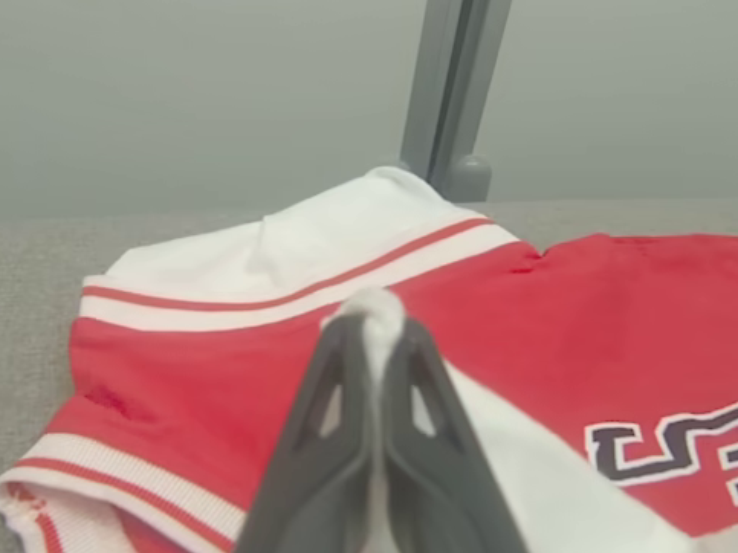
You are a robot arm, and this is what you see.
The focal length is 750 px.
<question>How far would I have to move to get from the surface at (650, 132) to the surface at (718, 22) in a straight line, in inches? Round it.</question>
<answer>4</answer>
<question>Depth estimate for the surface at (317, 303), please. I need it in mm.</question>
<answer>227</answer>
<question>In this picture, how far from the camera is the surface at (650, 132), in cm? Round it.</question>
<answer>68</answer>
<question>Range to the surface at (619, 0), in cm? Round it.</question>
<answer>60</answer>
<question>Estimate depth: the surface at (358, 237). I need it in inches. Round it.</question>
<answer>10</answer>
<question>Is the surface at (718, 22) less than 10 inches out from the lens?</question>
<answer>no</answer>
